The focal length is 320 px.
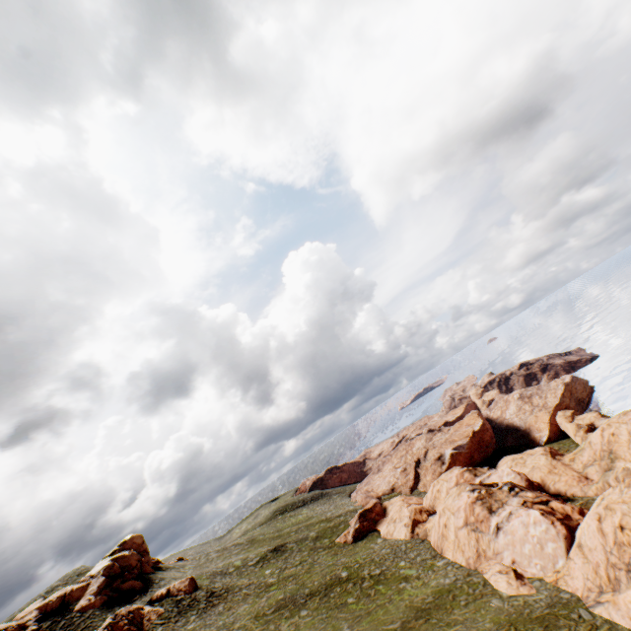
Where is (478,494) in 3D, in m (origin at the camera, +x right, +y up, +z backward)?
(18.13, -19.89, -35.06)

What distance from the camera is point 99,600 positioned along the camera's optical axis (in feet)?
135

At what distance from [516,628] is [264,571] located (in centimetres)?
3702

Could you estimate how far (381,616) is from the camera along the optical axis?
88.5 ft

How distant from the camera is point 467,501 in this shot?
116 feet

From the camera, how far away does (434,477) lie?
2542 inches

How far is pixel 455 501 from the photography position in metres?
37.3

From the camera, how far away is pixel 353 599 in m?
32.0

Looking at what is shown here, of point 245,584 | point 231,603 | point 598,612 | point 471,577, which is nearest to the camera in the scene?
point 598,612

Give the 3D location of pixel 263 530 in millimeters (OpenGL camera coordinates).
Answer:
(-11936, -49675, -72750)

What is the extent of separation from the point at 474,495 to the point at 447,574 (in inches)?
327

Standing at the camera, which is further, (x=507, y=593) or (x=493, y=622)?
(x=507, y=593)

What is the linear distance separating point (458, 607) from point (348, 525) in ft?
121

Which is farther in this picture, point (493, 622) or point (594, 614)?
point (493, 622)

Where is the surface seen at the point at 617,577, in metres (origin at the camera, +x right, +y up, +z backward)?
(20.13, -17.44, -21.02)

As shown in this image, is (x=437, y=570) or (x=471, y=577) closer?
(x=471, y=577)

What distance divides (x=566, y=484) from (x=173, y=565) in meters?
64.9

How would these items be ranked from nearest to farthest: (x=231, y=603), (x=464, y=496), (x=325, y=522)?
(x=464, y=496) < (x=231, y=603) < (x=325, y=522)

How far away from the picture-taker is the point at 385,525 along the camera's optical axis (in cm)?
5147

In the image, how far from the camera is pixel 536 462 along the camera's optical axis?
167 feet

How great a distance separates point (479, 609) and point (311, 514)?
57766mm

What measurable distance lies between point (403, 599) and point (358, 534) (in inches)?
969

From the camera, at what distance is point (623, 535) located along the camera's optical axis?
22250 mm
